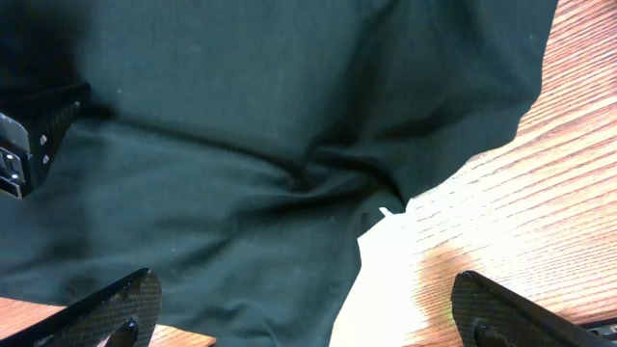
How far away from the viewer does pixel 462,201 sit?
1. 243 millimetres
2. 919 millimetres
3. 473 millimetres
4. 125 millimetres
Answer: 1
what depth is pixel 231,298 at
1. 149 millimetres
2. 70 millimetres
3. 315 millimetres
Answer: 3
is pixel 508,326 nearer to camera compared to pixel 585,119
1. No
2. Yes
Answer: 2
